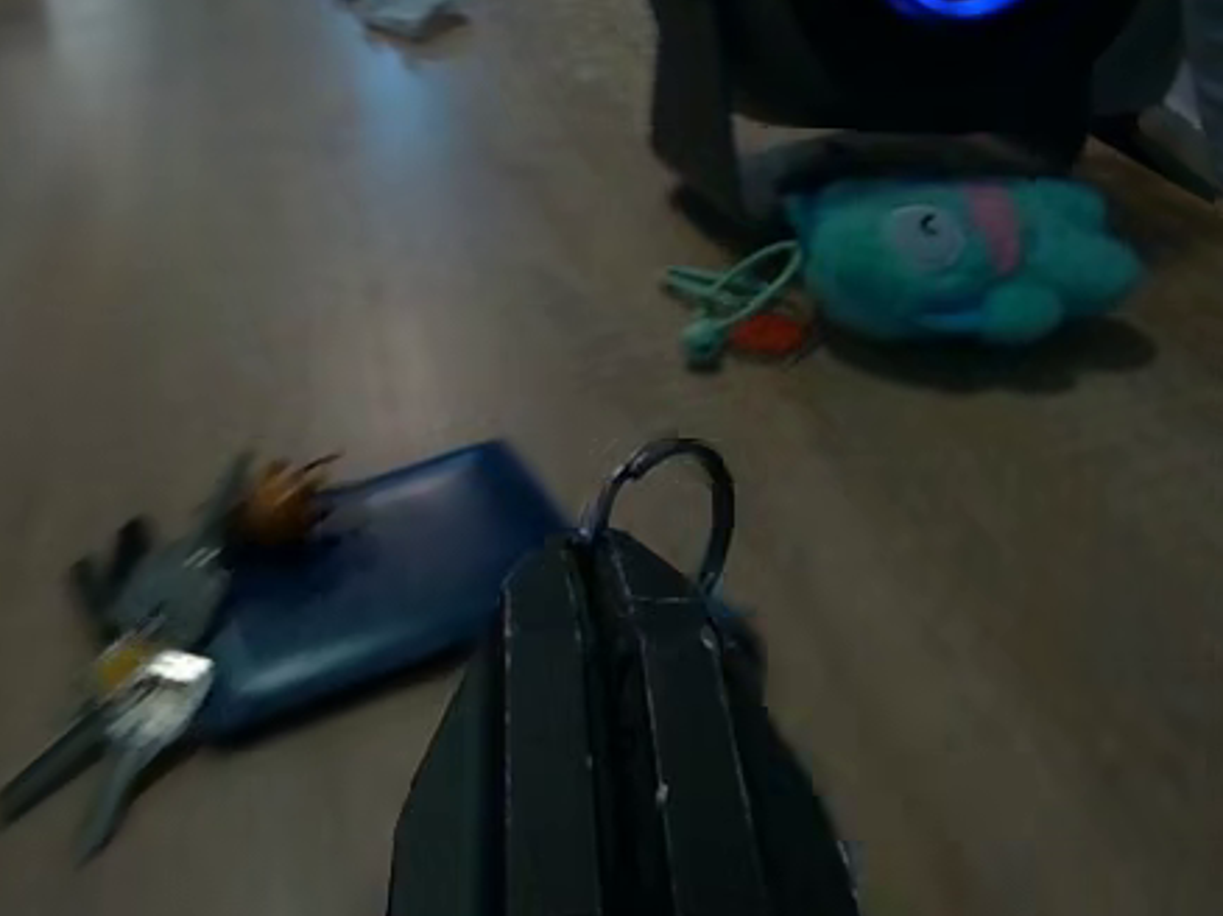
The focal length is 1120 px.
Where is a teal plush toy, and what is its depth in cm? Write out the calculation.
Pixel: (998, 258)
Opposite edges: (805, 262), (1137, 262)
Size in the image = 1137 - 805 = 332 px
Real size: about 9.3 cm
Depth = focal length * real size / size in the image = 1120 * 9.3 / 332 = 31.4 cm
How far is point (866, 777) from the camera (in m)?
0.22
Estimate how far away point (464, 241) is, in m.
0.42
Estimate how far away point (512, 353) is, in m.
0.35
